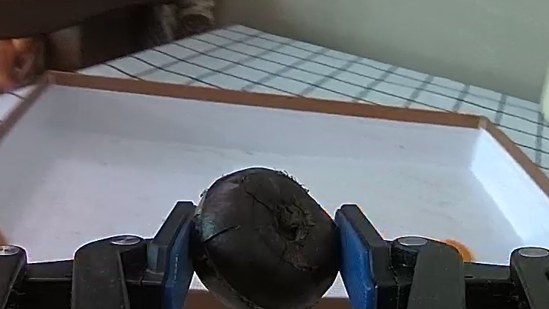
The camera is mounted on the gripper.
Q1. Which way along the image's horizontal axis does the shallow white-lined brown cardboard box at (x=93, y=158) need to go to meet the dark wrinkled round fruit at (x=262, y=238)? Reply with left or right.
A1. right

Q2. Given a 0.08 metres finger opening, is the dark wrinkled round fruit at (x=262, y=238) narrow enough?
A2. yes

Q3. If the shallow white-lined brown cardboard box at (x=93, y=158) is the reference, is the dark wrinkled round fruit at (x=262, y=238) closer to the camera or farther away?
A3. closer

